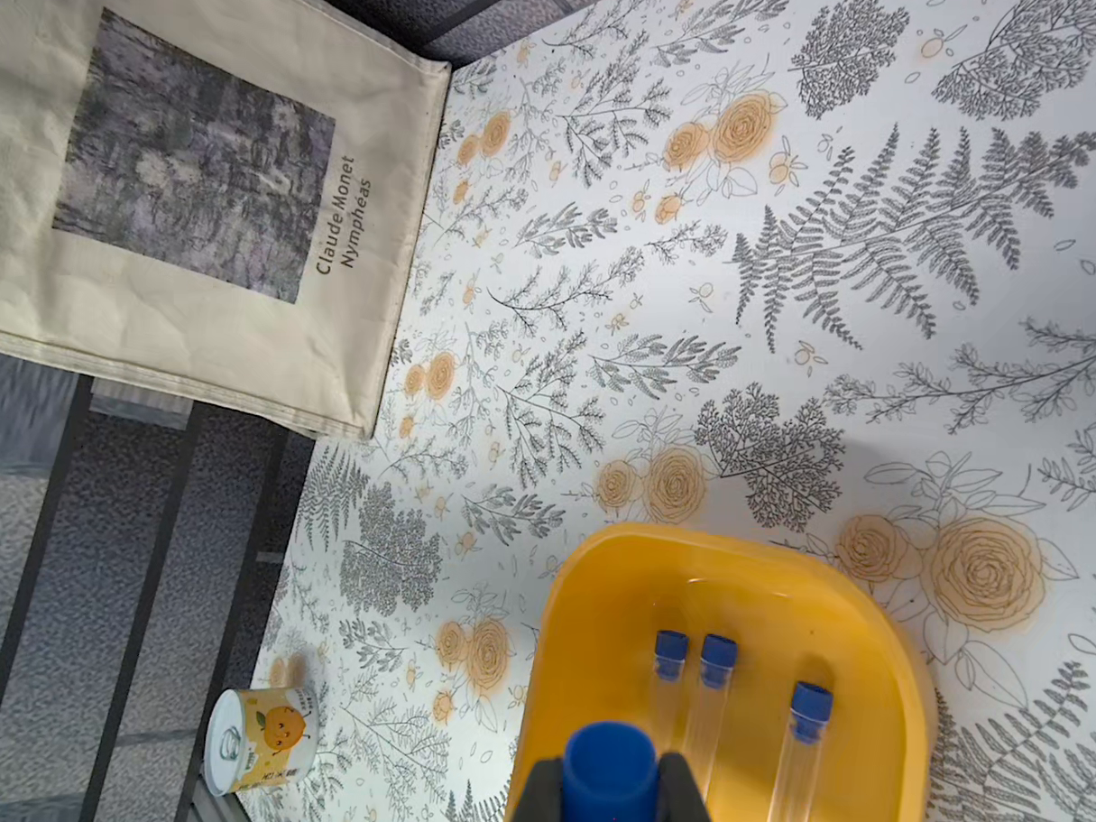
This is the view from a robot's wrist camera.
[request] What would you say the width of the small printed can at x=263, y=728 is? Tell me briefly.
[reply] The small printed can at x=263, y=728: about 0.090 m.
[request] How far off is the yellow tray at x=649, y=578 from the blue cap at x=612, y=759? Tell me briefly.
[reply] Straight line: 0.214 m.
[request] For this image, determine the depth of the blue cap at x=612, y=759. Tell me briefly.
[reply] Estimated at 0.086 m.
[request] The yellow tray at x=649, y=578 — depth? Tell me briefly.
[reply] About 0.298 m from the camera.
